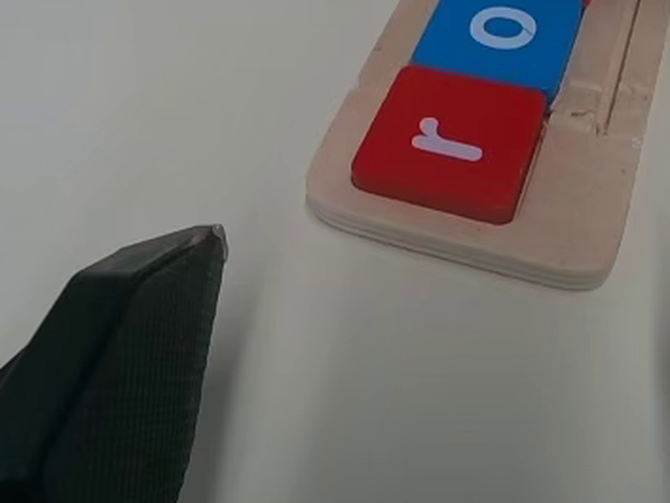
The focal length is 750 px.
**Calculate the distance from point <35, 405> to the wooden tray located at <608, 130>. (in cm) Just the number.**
10.4

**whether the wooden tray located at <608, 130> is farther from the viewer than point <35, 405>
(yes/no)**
yes

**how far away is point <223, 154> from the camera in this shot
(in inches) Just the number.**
5.9

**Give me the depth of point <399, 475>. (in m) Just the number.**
0.112

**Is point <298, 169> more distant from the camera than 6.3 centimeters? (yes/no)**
yes

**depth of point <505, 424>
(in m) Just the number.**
0.113

